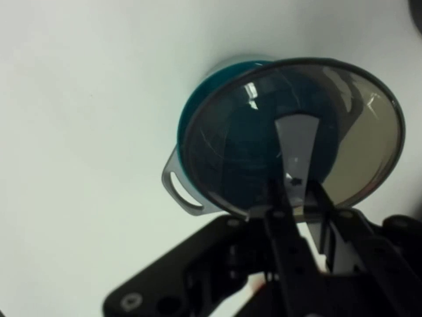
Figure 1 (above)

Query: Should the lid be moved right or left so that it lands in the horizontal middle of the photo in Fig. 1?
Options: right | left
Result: left
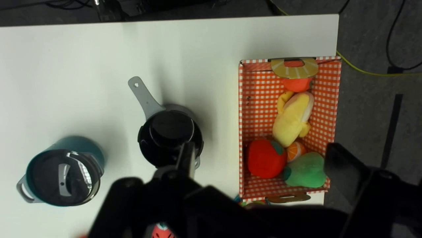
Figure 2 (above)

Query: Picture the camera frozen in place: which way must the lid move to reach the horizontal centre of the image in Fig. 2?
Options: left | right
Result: right
